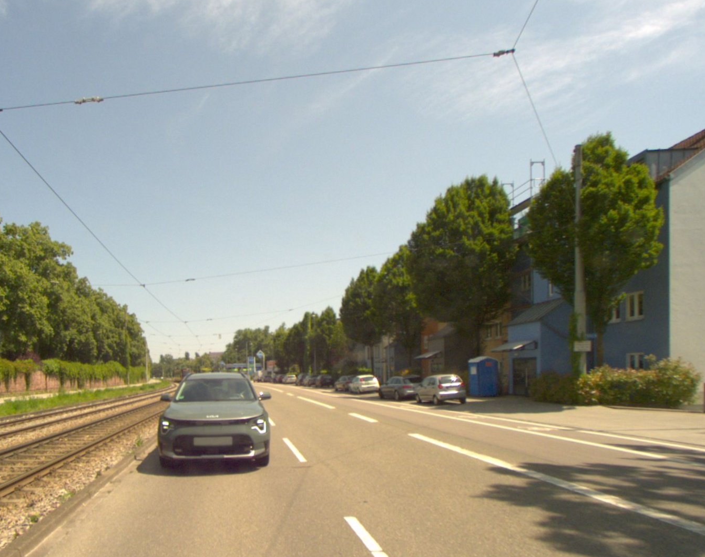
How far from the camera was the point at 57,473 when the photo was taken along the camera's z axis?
6.85 m

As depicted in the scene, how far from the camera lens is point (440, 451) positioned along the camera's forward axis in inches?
377

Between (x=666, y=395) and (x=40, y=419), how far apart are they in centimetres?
2472

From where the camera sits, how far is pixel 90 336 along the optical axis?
53.4m

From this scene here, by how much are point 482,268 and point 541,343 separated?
583 cm

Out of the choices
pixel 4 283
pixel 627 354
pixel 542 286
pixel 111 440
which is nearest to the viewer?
pixel 111 440

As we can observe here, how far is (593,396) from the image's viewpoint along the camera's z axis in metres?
21.6

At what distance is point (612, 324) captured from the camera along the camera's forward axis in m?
26.4

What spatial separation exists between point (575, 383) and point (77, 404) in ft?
76.5

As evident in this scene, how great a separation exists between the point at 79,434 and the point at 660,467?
13.2 meters

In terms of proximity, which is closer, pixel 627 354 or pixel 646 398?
pixel 646 398

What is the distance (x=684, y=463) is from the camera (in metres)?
9.63

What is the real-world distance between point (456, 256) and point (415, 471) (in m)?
24.1

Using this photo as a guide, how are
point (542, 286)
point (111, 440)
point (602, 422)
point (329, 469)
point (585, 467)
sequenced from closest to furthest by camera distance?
point (329, 469)
point (585, 467)
point (111, 440)
point (602, 422)
point (542, 286)

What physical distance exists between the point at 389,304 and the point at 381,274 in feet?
10.0

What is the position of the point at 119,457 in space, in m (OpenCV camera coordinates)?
(-4.59, 3.47, 8.30)

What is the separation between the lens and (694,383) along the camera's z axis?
883 inches

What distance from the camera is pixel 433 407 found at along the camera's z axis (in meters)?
24.6

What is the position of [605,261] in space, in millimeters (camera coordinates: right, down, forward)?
(9688, -343, 23007)

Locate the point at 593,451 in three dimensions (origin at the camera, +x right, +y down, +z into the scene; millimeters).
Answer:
(4713, 3579, 10649)

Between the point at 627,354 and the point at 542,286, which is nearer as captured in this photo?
the point at 627,354

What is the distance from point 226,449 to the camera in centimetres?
646

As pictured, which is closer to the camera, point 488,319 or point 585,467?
point 585,467
